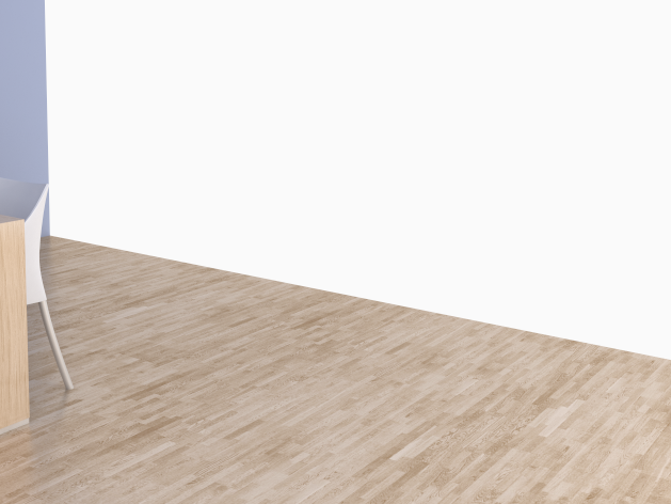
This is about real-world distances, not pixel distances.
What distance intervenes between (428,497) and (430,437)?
0.43m

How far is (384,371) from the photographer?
3924 millimetres

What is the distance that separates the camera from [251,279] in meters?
5.30

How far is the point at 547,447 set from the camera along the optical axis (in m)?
3.24

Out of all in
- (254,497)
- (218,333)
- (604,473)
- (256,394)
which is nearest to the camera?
(254,497)

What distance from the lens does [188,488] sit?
2.90 meters

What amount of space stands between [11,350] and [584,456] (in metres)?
1.94

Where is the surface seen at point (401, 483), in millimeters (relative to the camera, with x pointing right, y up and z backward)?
(204, -709, -2965)

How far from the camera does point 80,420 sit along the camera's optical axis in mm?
3374

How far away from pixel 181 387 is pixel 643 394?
5.91 feet

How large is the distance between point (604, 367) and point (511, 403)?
63 cm

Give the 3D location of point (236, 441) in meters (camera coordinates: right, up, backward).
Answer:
(-0.33, -0.63, -3.23)

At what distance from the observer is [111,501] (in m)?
2.82

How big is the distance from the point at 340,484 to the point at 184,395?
35.6 inches

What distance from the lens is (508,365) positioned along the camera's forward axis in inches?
158

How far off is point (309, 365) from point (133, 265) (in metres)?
1.94

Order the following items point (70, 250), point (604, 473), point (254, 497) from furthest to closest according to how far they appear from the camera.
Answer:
point (70, 250)
point (604, 473)
point (254, 497)

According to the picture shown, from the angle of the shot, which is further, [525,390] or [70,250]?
[70,250]

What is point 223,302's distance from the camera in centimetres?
484

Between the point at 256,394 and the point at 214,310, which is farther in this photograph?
the point at 214,310

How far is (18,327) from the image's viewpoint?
3233 mm

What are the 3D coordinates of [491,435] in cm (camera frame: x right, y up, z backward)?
(54, -63, -333)

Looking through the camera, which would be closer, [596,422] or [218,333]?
[596,422]
